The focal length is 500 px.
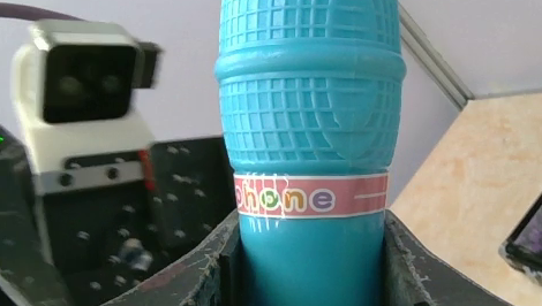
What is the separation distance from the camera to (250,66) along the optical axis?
96mm

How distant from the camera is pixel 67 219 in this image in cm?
22.6

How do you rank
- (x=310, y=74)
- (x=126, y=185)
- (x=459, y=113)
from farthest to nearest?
(x=459, y=113) → (x=126, y=185) → (x=310, y=74)

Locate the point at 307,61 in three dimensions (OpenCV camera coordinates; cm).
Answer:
(0.7, -1.7, 9.3)

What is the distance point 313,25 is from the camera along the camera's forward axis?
93mm

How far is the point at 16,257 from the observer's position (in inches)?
7.03

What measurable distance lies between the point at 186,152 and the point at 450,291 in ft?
0.603

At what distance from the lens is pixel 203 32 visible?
0.790m

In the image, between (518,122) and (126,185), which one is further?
(518,122)

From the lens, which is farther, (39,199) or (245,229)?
(39,199)

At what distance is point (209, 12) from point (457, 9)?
39.4cm

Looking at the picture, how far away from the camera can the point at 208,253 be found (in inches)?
4.27

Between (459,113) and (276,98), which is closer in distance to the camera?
(276,98)

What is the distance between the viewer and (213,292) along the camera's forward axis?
91 millimetres

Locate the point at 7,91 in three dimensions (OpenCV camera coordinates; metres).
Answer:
(-0.350, -0.083, 0.709)

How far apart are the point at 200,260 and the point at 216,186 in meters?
0.151

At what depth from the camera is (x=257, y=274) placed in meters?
0.107

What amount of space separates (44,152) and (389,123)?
0.175 meters

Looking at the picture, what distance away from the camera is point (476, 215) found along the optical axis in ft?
2.124

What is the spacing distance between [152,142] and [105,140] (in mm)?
23

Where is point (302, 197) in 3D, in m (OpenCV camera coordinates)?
(0.007, 0.009, 0.100)

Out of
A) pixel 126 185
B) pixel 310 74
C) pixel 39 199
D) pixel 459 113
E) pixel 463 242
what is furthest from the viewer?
pixel 459 113
